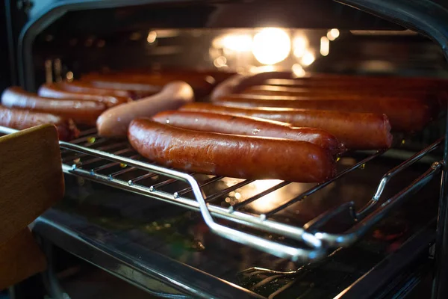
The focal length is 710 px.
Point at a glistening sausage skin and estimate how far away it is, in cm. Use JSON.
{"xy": [321, 119], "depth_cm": 52.8}
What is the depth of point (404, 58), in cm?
71.7
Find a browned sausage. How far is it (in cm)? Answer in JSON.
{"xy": [391, 108], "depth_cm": 55.6}
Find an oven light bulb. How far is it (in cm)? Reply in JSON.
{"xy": [271, 45], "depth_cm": 87.3}
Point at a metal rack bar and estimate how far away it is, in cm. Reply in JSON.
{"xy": [322, 185], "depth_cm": 45.6}
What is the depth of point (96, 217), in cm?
57.0
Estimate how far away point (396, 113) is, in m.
0.554
